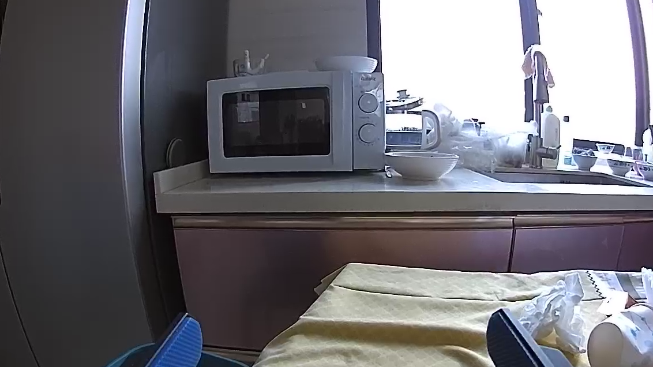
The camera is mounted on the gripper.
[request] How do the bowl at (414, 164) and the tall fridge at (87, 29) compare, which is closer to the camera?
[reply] The tall fridge.
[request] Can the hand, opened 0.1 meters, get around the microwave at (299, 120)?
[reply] No.
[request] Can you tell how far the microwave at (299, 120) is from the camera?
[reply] About 0.840 meters.
